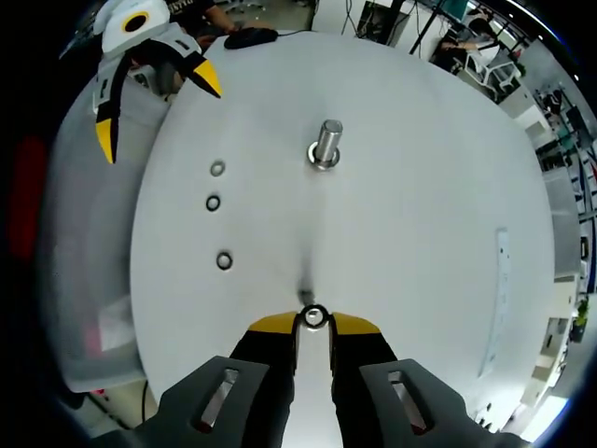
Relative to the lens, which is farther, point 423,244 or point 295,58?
point 295,58

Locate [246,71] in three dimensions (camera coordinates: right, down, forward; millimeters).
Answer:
(-98, -261, 243)

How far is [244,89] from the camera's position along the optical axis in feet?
0.77

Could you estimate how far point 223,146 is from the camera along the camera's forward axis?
215 millimetres

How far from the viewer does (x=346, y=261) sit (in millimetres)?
200

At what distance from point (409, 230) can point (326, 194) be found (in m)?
0.11

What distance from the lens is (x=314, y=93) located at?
0.24 metres

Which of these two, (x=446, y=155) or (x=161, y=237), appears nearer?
(x=161, y=237)

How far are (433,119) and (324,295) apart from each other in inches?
13.16

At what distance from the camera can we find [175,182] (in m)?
0.20

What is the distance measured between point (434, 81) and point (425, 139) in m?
0.23

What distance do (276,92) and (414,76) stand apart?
0.30 metres

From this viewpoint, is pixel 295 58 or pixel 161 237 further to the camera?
pixel 295 58

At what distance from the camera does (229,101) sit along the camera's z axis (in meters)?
0.23

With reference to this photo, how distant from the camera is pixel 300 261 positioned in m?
0.20

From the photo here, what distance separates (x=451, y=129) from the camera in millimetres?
255

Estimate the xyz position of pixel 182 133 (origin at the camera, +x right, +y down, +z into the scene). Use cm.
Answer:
(-17.4, -13.4, 21.6)
